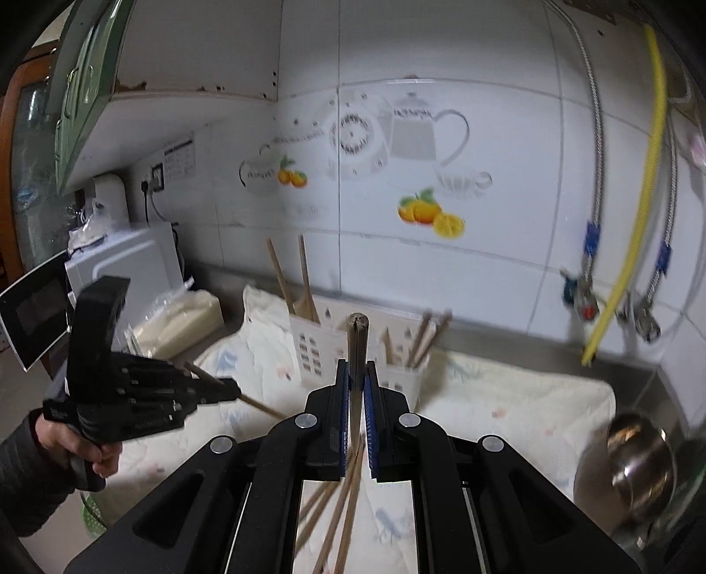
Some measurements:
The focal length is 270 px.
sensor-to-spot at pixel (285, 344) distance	50.9 centimeters.
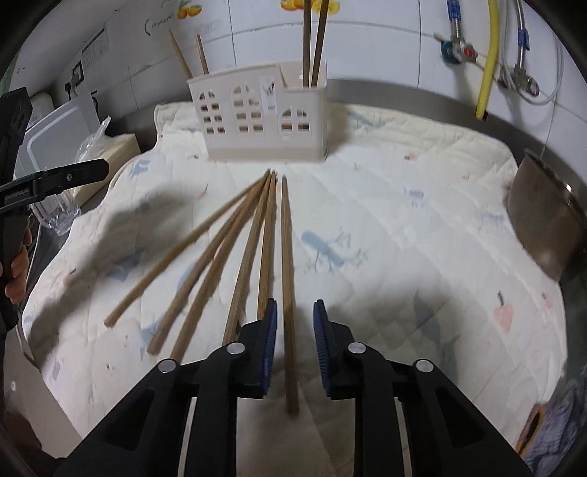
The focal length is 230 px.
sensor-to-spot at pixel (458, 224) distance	19.7 centimeters.
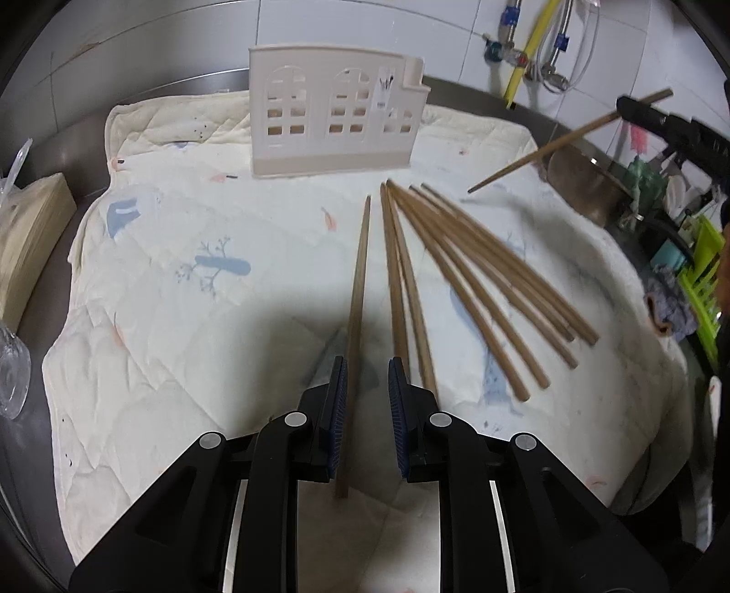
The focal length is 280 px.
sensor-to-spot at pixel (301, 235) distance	21.3 centimeters.
